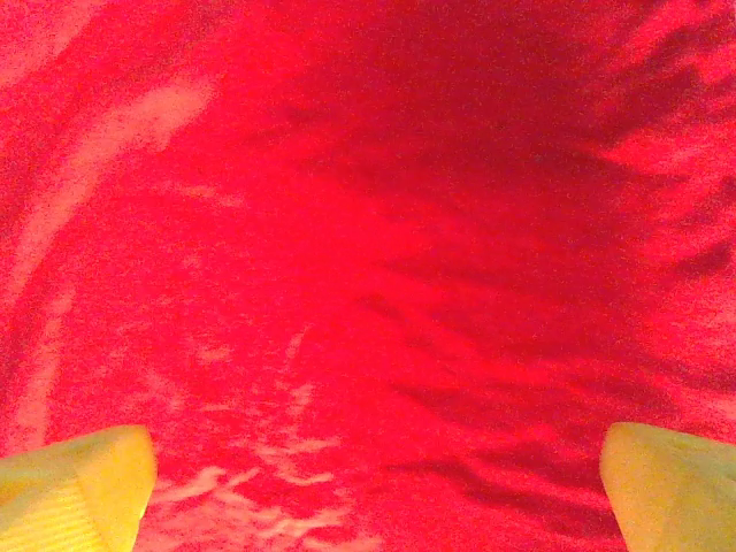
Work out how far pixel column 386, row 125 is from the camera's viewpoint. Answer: Roughly 17.7 centimetres.
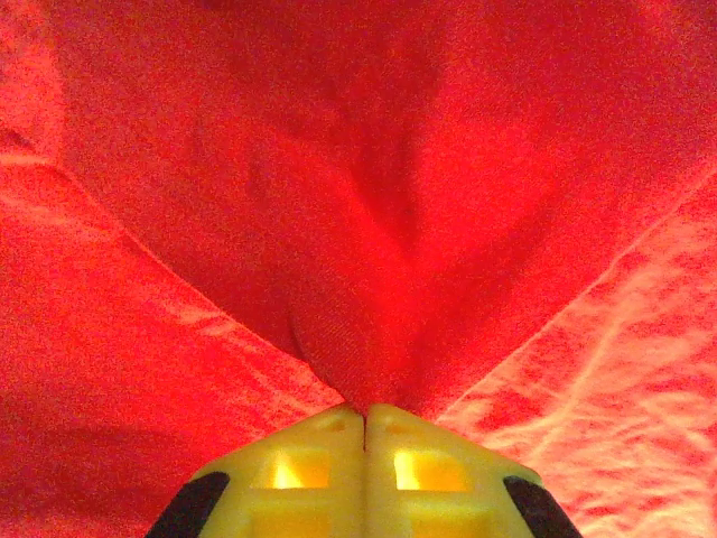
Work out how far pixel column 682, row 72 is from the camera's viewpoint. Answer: Roughly 14.2 centimetres.
